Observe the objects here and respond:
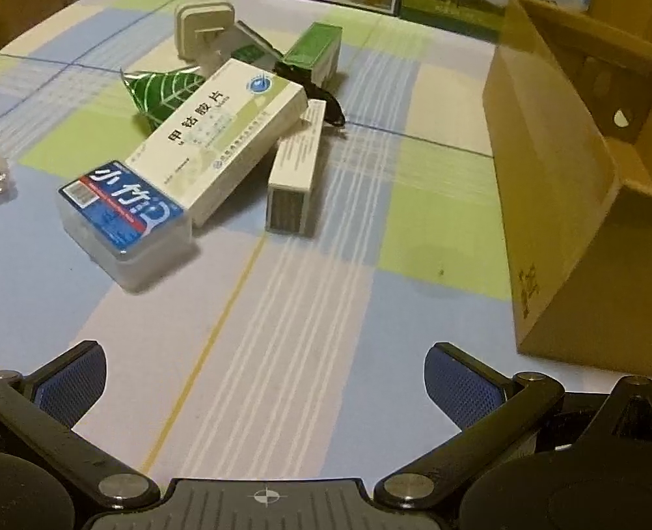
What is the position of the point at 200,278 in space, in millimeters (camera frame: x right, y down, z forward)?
(-74, 9, 282)

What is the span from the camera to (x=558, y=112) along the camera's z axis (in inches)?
10.55

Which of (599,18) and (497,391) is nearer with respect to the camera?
(497,391)

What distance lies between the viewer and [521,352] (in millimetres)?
280

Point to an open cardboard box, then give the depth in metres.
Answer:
(638, 196), 0.189 metres

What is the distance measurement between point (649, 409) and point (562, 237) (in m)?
0.188

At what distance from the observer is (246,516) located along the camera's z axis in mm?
54

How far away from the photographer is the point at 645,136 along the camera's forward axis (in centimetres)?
46.8

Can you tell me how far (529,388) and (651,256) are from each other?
0.178 meters

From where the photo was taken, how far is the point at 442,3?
0.609m

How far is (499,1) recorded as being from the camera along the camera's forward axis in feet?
1.915

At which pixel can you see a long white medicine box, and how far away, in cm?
(225, 137), 30.9 cm

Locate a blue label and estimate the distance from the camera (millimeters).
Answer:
(124, 219), 262 millimeters

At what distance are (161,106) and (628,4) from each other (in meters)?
0.785

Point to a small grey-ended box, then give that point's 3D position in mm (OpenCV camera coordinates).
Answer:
[297, 176], at (-18, -55, 301)

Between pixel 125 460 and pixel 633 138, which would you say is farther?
pixel 633 138

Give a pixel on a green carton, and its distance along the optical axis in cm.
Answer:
[316,49], 40.0 cm

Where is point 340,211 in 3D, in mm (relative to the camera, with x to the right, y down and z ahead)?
(11, -38, 343)

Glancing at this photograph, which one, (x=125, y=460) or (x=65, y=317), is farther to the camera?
(x=65, y=317)

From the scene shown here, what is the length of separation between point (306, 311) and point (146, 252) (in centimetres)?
9.7

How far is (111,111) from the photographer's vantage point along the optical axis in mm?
397

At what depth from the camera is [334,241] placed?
322mm
